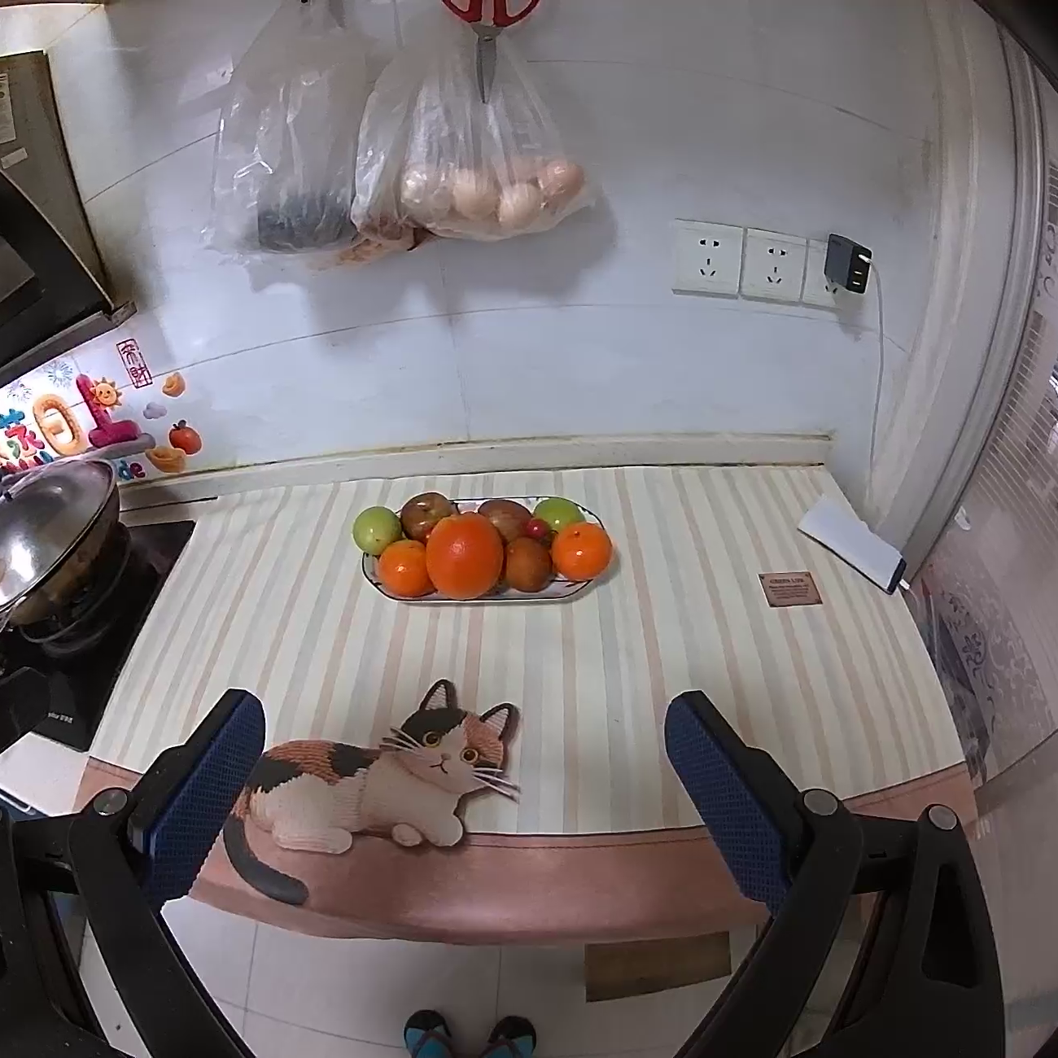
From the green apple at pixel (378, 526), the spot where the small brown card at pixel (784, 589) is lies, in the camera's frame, 0.463 m to the right, 0.071 m down and 0.056 m back.
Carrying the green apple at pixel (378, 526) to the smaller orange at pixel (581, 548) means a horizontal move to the right in the frame.
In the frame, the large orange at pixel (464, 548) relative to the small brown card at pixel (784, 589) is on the left.
